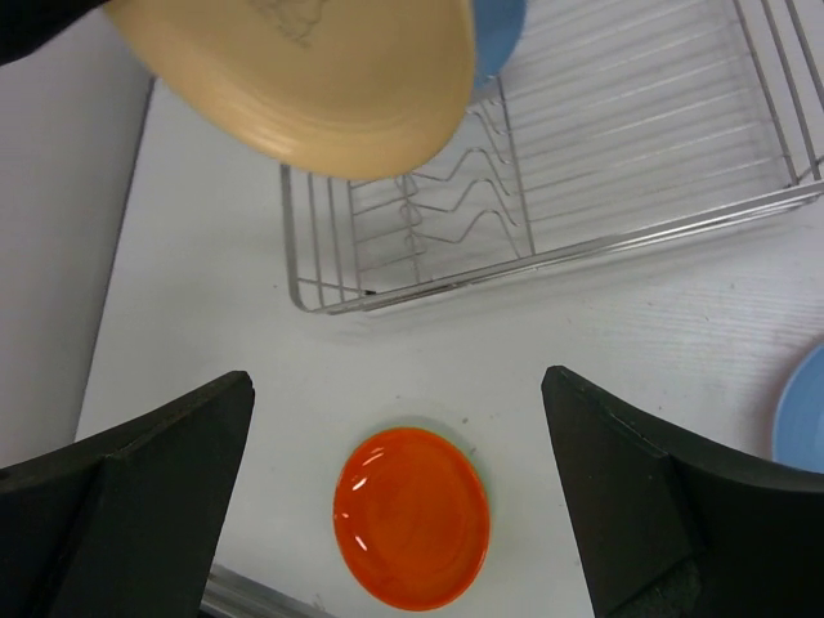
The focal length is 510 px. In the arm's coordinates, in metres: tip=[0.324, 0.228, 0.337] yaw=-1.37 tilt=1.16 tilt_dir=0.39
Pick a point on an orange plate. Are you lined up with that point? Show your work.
Orange plate: at (410, 498)
Spot straight below the gripper: (563, 415)
Gap right in the picture ≈ -0.140 m
Gap up in the picture ≈ -0.070 m
Picture right, in the arm's axes = (cos(yaw), sin(yaw)) = (cos(-1.37), sin(-1.37)) = (0.199, -0.980)
Picture up, in the arm's axes = (-sin(yaw), cos(yaw)) = (0.980, 0.199)
Move = gap right × picture right + gap up × picture up = -0.140 × (0.199, -0.980) + (-0.070) × (0.980, 0.199) = (-0.096, 0.123) m
New position = tip + move = (0.324, 0.228) + (-0.096, 0.123) = (0.228, 0.351) m
Length of the move = √((-0.096)² + 0.123²) = 0.156 m
Lined up (within 0.02 m)? 0.156 ≥ 0.02, so no
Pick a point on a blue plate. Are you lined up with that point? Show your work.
Blue plate: at (800, 419)
Spot straight below the gripper: (563, 415)
Gap right in the picture ≈ 0.157 m
Gap up in the picture ≈ -0.009 m
Picture right, in the arm's axes = (cos(yaw), sin(yaw)) = (cos(-1.37), sin(-1.37)) = (0.199, -0.980)
Picture up, in the arm's axes = (-sin(yaw), cos(yaw)) = (0.980, 0.199)
Move = gap right × picture right + gap up × picture up = 0.157 × (0.199, -0.980) + (-0.009) × (0.980, 0.199) = (0.022, -0.156) m
New position = tip + move = (0.324, 0.228) + (0.022, -0.156) = (0.346, 0.072) m
Length of the move = √(0.022² + (-0.156)²) = 0.158 m
Lined up (within 0.02 m)? 0.158 ≥ 0.02, so no
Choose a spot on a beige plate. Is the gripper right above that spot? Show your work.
Beige plate: at (348, 89)
Spot straight below the gripper: (563, 415)
Gap right in the picture ≈ -0.059 m
Gap up in the picture ≈ 0.162 m
Picture right, in the arm's axes = (cos(yaw), sin(yaw)) = (cos(-1.37), sin(-1.37)) = (0.199, -0.980)
Picture up, in the arm's axes = (-sin(yaw), cos(yaw)) = (0.980, 0.199)
Move = gap right × picture right + gap up × picture up = -0.059 × (0.199, -0.980) + 0.162 × (0.980, 0.199) = (0.147, 0.090) m
New position = tip + move = (0.324, 0.228) + (0.147, 0.090) = (0.471, 0.318) m
Length of the move = √(0.147² + 0.090²) = 0.172 m
Lined up (within 0.02 m)? 0.172 ≥ 0.02, so no
